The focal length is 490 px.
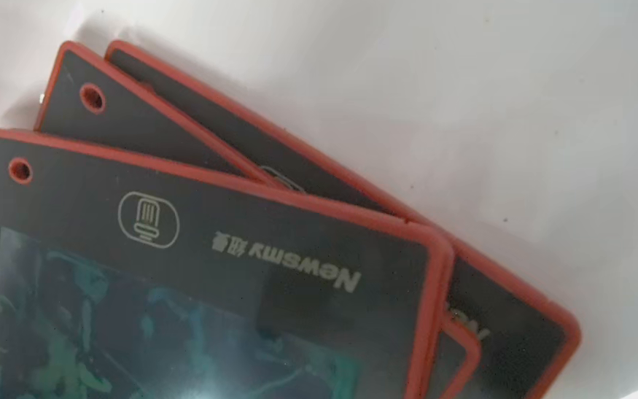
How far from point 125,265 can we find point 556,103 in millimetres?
120

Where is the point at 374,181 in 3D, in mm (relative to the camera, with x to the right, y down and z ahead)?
(14, -5, 148)

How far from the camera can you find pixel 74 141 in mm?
137

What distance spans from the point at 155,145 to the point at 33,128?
0.05m

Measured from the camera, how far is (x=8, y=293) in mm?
144

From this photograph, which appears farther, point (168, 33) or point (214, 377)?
point (168, 33)

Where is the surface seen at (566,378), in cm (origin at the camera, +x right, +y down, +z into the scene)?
(6.1, 4.3, 14.6)

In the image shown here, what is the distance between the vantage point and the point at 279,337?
0.12m

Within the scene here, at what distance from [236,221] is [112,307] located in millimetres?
48

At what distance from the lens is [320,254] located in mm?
117

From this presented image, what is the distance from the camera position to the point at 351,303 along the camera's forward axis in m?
0.12

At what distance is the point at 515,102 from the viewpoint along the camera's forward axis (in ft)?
0.46

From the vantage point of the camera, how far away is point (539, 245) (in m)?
0.14

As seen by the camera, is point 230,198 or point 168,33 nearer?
point 230,198

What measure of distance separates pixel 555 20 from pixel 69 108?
0.14 metres

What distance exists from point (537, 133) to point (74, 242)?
5.12 inches

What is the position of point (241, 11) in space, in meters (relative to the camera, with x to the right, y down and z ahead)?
(-0.025, -0.056, 0.151)

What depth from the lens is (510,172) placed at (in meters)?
0.14

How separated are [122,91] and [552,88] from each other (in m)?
0.12

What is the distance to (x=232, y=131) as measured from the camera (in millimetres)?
143
